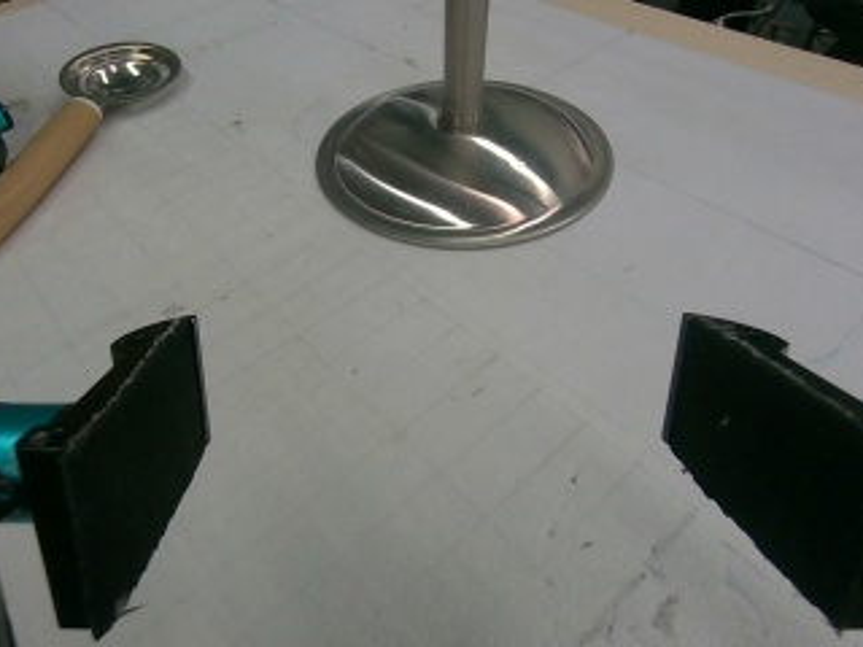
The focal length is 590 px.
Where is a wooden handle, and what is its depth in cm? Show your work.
Pixel: (31, 173)
Edges: (5, 170), (39, 200)
Size in pixels = √((39 - 5)² + (200 - 170)²) = 45 px
True size ≈ 2.2 cm
Distance from the camera = focal length × true size / size in pixels = 590 × 2.2 / 45 = 28.8 cm
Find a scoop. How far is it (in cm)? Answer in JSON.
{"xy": [114, 74], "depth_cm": 36.7}
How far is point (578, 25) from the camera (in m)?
0.375
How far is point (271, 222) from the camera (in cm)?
26.7
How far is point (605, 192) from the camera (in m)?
0.259
